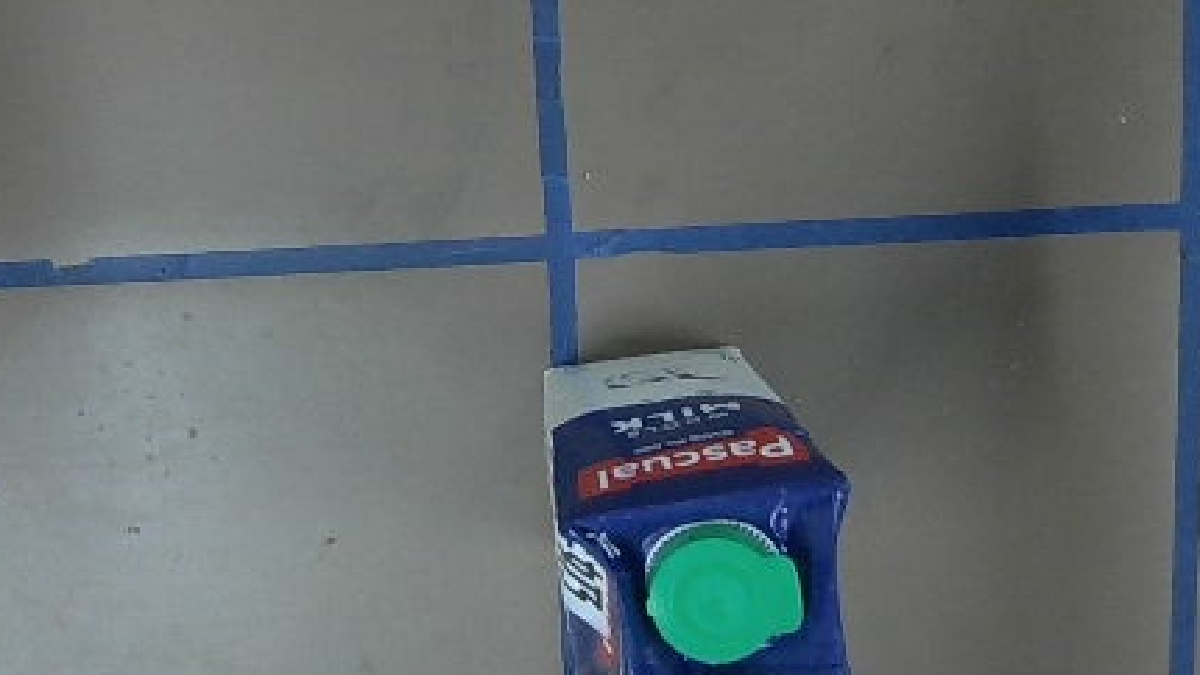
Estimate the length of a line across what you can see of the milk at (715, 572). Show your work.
Actual size ~ 7.2 cm
Edges: (563, 588), (835, 561)
Size in pixels = sqrt((835 - 563)**2 + (588 - 561)**2) = 273 px
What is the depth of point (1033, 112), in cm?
47.9
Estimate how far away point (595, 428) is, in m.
0.372
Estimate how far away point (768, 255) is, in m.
0.486
